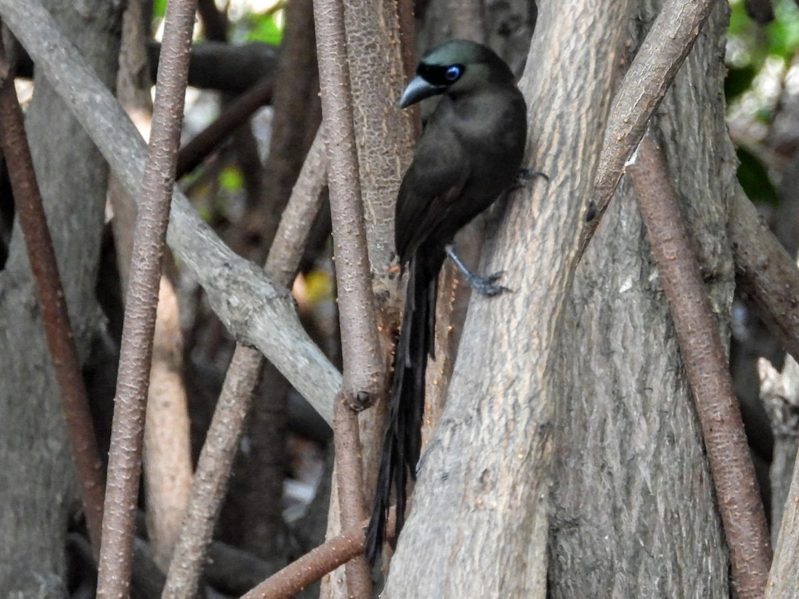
Please tell me how long the black bird near column 434, row 219 is. No need to be exact.
0.31m.
will need to grip the black bird near column 434, row 219, how wide is it
No need to be exact.
0.07m.
I want to know how far the black bird near column 434, row 219 is from the camera. No need to be exact.
0.98m.
